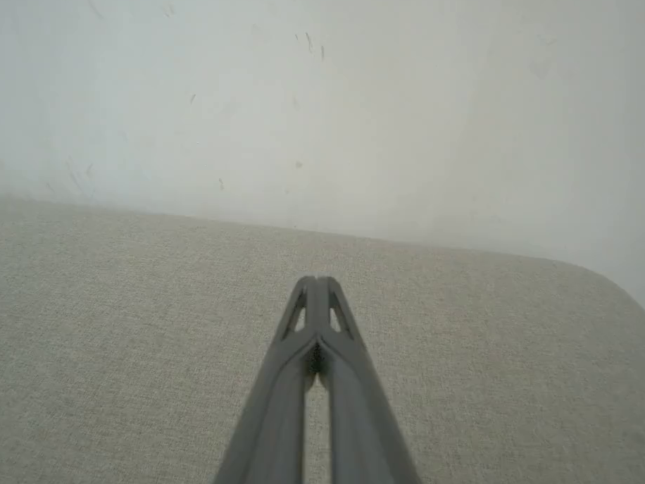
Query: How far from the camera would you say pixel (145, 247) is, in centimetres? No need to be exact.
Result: 38 centimetres
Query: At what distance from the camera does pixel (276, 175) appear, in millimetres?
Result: 535 millimetres
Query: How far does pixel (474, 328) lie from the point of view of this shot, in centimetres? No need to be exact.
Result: 32 centimetres
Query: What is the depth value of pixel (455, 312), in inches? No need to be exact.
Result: 13 inches
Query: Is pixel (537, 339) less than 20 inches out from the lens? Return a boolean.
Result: true
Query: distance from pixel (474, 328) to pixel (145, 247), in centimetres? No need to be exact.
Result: 35 centimetres
